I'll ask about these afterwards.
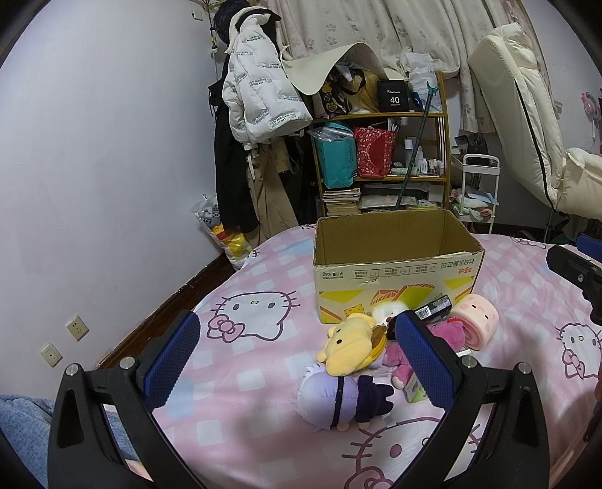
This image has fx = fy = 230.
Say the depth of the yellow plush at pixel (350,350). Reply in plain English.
It's 22.9 cm away.
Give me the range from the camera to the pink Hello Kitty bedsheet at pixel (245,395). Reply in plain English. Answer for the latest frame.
About 24.7 cm from the camera.
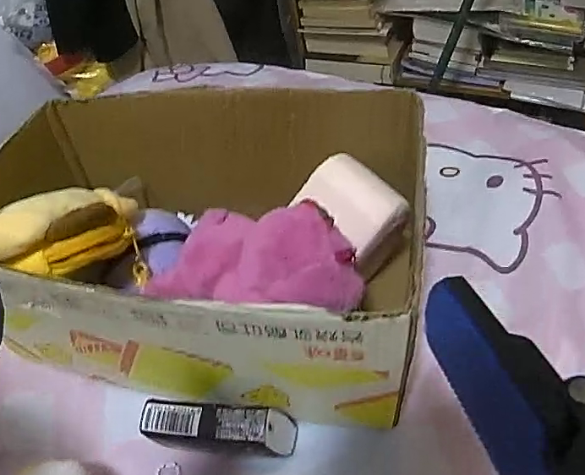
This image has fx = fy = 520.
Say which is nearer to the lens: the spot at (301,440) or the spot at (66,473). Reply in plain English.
The spot at (66,473) is closest.
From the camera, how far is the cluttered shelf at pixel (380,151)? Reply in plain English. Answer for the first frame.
100.8 cm from the camera.
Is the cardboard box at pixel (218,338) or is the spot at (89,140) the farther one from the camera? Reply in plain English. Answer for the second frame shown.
The spot at (89,140) is farther.
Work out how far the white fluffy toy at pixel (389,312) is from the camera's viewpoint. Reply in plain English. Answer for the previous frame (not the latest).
Maybe 29.0 cm.
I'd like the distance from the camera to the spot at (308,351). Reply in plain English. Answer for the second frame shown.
The spot at (308,351) sits about 20.3 cm away.
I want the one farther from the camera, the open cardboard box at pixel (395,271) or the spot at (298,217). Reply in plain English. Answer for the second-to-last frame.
My answer is the spot at (298,217).
